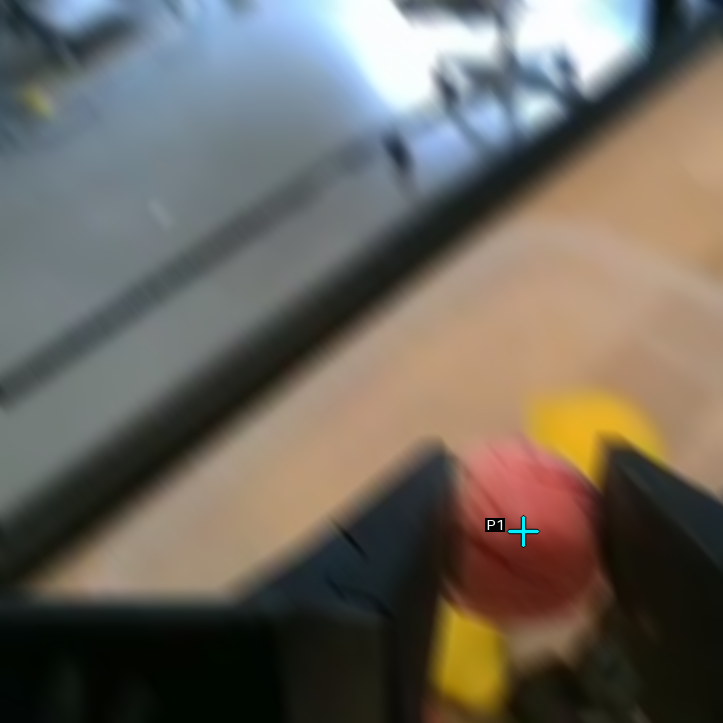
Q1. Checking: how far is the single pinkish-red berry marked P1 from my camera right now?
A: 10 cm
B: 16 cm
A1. A

